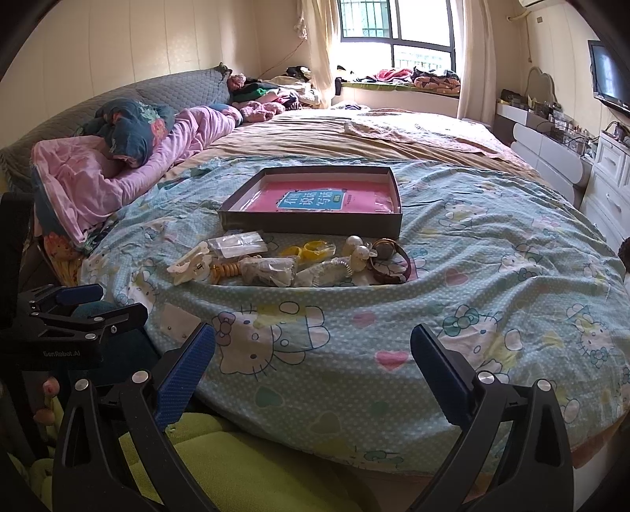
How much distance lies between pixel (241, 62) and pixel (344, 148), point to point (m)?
2.519 metres.
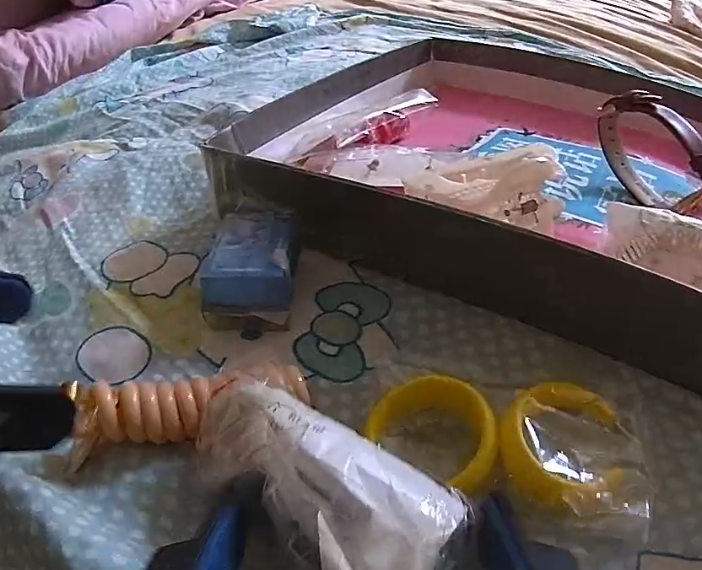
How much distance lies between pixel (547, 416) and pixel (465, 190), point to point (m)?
0.091 metres.
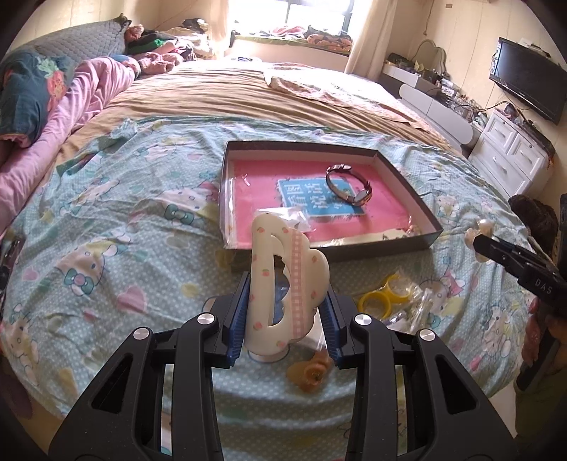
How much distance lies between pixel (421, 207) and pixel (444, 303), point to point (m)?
0.159 metres.
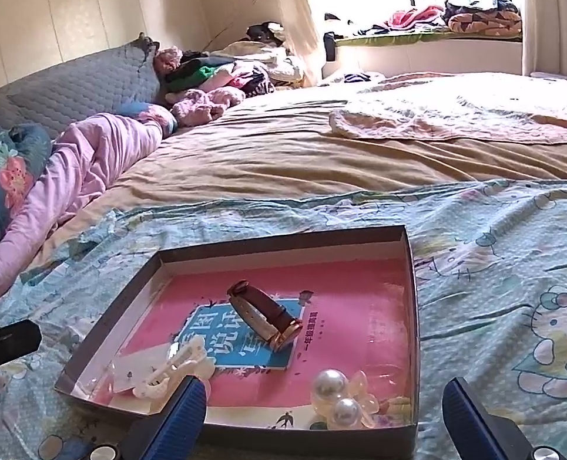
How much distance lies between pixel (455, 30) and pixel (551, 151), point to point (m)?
2.277 metres.
